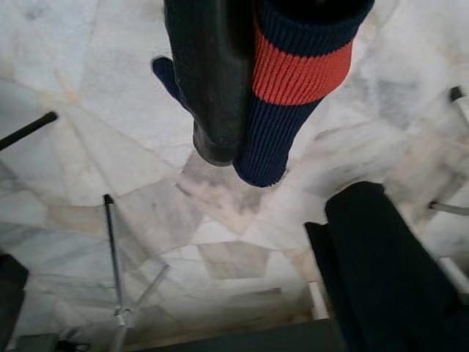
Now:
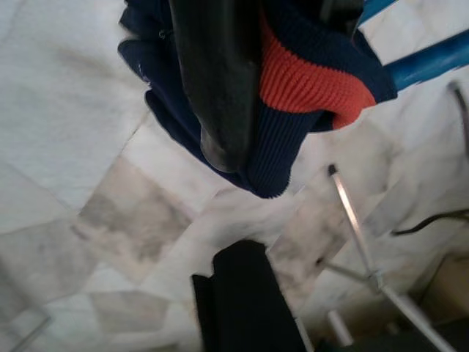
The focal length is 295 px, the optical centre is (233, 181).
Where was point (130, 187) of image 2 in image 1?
hidden
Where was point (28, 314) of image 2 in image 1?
[150, 263]
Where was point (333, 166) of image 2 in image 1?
[456, 89]
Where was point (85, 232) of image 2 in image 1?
[189, 189]
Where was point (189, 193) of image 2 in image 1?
hidden
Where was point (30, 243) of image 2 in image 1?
[144, 202]
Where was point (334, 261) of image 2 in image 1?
[452, 202]
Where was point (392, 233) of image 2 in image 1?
out of view
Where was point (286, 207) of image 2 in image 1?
[395, 145]
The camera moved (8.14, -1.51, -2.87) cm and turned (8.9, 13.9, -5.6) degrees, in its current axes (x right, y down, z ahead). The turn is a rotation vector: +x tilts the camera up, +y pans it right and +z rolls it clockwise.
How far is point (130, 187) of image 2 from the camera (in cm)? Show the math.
In image 1: hidden, so can't triangulate
Depth by eye ≈ 85.3 cm
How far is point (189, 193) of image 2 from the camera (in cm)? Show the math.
In image 1: hidden, so can't triangulate
Depth by eye ≈ 89.9 cm
